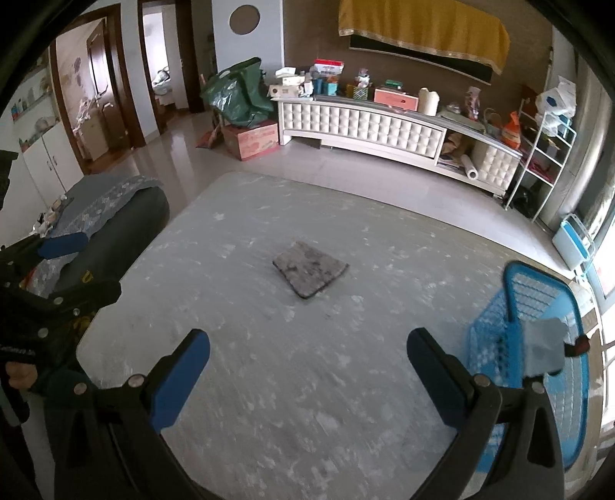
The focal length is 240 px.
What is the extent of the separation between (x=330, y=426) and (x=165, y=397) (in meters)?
0.224

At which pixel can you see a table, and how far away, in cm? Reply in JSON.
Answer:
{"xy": [269, 385], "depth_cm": 25.3}

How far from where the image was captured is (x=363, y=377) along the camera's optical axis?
25.8 cm

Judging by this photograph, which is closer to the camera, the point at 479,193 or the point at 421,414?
the point at 421,414

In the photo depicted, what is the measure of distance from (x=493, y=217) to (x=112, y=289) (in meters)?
1.682

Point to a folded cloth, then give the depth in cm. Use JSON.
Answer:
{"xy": [310, 273], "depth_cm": 35.0}

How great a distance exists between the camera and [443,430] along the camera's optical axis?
0.201 metres

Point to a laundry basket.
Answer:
(514,346)

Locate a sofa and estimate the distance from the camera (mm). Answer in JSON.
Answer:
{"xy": [115, 208], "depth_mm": 515}

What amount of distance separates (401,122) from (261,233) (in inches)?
51.18

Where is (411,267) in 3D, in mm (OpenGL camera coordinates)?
(168, -9, -364)

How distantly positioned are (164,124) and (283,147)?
7.051 ft

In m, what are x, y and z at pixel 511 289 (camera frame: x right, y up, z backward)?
(0.213, -0.028, -0.180)

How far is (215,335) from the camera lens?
29.2cm

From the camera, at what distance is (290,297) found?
1.087ft

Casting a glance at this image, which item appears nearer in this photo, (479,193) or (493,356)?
(493,356)

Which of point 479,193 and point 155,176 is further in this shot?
point 155,176

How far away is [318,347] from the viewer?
11.22 inches

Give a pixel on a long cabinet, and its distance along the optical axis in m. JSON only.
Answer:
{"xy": [384, 127], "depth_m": 1.258}

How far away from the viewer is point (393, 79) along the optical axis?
119.8 centimetres

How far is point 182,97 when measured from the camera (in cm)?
257.4

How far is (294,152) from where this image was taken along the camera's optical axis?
1524mm
